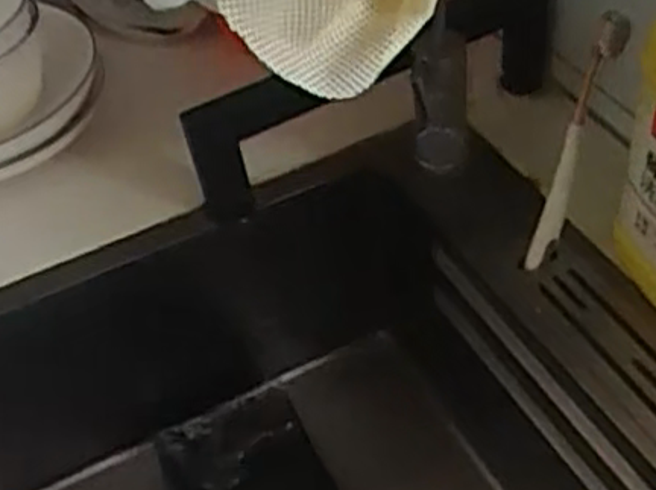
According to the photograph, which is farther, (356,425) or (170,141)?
(356,425)

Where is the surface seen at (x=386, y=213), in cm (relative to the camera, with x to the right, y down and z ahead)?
(4.2, -2.3, 69.4)

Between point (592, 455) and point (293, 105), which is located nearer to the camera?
point (592, 455)

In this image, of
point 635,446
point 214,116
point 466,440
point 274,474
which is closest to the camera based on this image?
point 635,446

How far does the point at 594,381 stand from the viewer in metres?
0.567

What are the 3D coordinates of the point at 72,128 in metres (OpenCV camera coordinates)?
(-0.190, -0.087, 0.736)

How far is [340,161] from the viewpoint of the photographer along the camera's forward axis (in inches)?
27.31

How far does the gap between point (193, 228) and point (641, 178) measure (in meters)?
0.305

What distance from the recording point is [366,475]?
829mm

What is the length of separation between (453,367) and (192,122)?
297mm

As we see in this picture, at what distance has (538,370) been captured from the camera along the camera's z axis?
602 mm

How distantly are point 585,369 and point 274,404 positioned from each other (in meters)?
0.269

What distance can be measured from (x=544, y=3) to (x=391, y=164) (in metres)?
0.164

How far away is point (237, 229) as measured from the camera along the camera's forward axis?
26.84 inches

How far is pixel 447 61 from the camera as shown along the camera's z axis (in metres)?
0.619

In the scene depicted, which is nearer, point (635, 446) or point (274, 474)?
point (635, 446)

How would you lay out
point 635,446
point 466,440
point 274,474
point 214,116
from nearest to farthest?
point 635,446, point 214,116, point 274,474, point 466,440

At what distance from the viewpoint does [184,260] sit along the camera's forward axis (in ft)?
2.258

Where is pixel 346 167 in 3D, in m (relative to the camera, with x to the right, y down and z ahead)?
(0.014, -0.055, 0.690)

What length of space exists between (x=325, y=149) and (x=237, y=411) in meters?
0.219

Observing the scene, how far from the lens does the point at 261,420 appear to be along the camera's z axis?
74.4cm

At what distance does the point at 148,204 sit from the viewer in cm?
69.0

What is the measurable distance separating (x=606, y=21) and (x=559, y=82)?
7.52 inches
